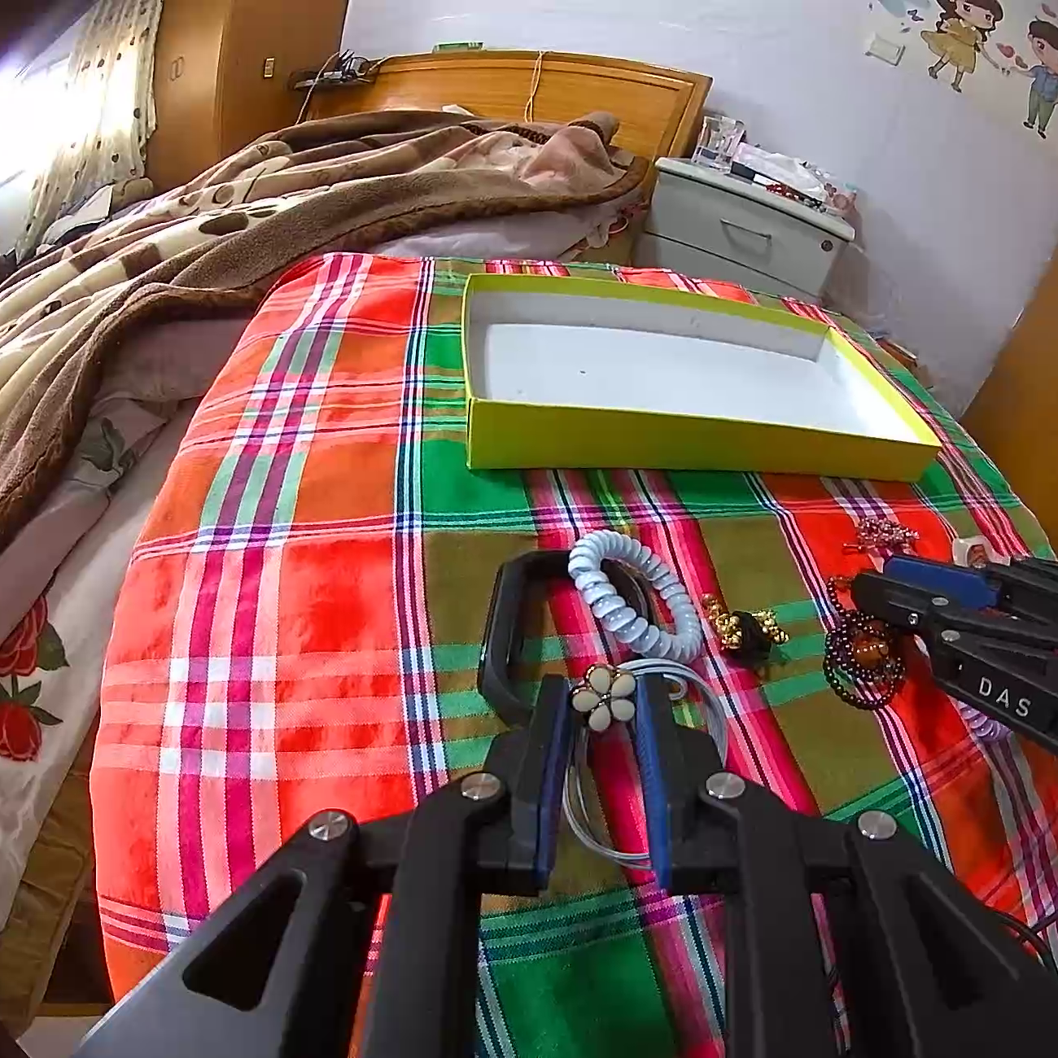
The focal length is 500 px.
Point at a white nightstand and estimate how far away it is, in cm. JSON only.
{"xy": [713, 225], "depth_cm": 78.7}
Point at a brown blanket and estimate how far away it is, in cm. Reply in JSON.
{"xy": [247, 229], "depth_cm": 32.2}
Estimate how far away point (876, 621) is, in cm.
19.0
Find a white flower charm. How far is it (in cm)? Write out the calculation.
Location: (600, 696)
Opposite edges: (602, 731), (604, 663)
Span in pixels = sqrt((604 - 602)**2 + (731 - 663)**2) = 68 px
Actual span ~ 1.7 cm
Depth = focal length * actual span / span in pixels = 500 * 1.7 / 68 = 12.5 cm
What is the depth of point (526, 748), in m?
0.089
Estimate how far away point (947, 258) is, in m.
0.928
